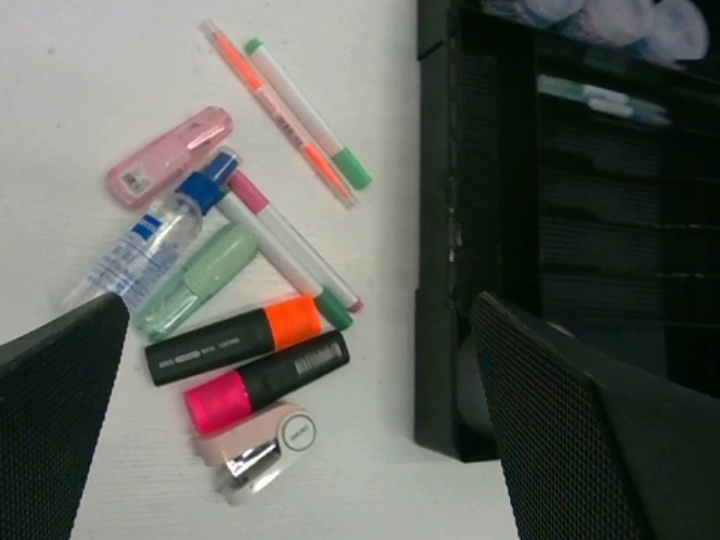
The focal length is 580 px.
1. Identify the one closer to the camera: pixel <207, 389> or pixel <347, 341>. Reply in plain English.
Pixel <207, 389>, it seems.
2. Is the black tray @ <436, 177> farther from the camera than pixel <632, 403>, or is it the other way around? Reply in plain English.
Farther: the black tray @ <436, 177>
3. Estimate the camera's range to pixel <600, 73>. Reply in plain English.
Around 48.8 centimetres.
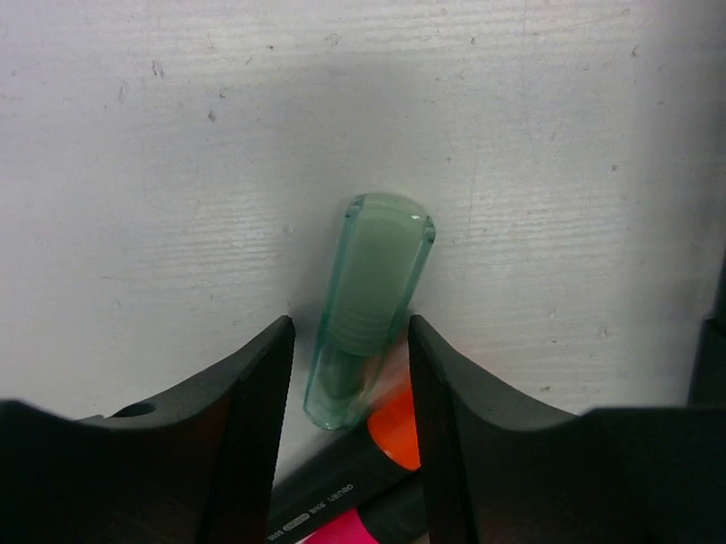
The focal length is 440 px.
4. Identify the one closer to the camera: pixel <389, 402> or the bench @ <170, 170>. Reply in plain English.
The bench @ <170, 170>, it seems.
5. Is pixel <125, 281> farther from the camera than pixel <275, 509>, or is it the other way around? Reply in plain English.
Farther: pixel <275, 509>
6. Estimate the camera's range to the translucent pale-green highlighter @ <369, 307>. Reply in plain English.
Around 14.3 centimetres.
